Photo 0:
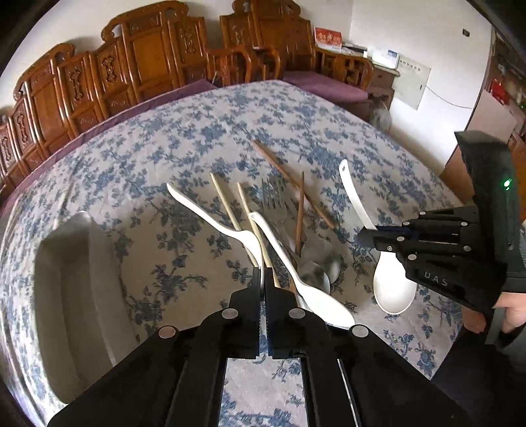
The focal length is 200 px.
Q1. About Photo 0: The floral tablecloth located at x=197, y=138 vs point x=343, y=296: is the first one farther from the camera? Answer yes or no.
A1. yes

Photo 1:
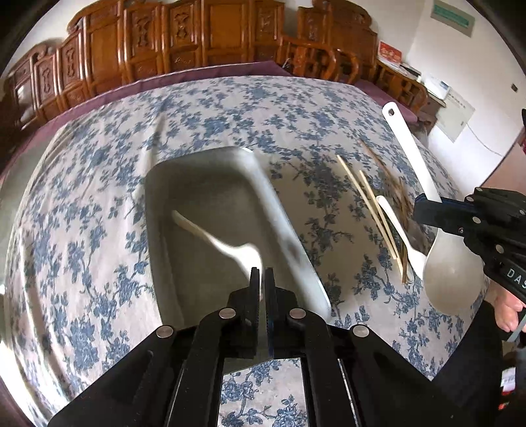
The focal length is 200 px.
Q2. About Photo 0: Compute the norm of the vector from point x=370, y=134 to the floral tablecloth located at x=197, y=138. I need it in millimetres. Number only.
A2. 365

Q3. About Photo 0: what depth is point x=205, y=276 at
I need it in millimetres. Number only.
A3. 190

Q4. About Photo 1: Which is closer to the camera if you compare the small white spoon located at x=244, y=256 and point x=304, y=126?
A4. small white spoon located at x=244, y=256

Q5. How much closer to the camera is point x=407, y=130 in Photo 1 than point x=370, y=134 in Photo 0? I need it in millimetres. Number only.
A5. 268

